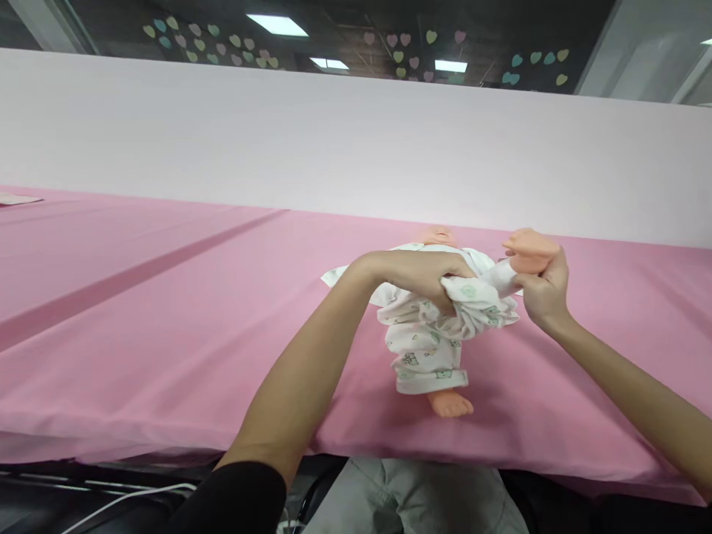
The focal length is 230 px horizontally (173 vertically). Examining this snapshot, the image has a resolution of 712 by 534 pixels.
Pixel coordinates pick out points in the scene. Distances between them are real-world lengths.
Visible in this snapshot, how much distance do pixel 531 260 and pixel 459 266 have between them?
0.083 meters

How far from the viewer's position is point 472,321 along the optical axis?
210mm

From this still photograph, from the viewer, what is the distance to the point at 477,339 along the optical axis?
327 millimetres

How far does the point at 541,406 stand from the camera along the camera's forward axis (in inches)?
8.99

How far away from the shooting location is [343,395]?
28.1 cm

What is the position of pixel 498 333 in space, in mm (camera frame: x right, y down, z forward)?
(229, 144, 331)

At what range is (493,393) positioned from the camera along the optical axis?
249mm

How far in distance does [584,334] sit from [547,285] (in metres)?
0.080

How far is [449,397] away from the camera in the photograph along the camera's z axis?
0.225 m

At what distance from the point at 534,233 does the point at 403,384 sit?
255 millimetres

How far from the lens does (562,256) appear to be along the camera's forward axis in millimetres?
201

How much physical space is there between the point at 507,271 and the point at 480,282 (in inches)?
3.05

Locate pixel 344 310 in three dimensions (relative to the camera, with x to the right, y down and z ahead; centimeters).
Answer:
(-0.9, 5.0, 21.0)

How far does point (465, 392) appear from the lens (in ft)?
0.840

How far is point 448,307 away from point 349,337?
0.102 meters

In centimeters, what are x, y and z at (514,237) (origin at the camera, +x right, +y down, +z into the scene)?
(15.7, -4.0, 20.1)

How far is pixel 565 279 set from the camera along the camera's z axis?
7.64 inches
